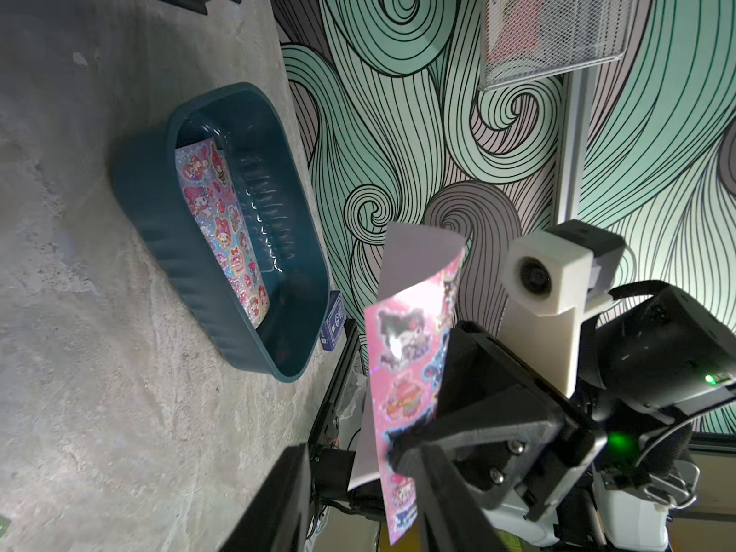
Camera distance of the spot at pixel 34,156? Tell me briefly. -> Depth: 17.2 cm.
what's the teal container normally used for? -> Holding or storing small items
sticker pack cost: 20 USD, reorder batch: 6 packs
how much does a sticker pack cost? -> 20 USD
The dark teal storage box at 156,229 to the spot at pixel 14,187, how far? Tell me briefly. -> Roughly 6.8 cm.
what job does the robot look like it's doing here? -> Handling sticker sheets near a bin
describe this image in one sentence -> A robot arm grips a curled pink sticker sheet beside a dark teal bin holding another sheet, on a grey surface with a green and grey swirl-patterned backdrop.
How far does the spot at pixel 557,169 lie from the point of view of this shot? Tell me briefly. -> Close to 50.3 cm.
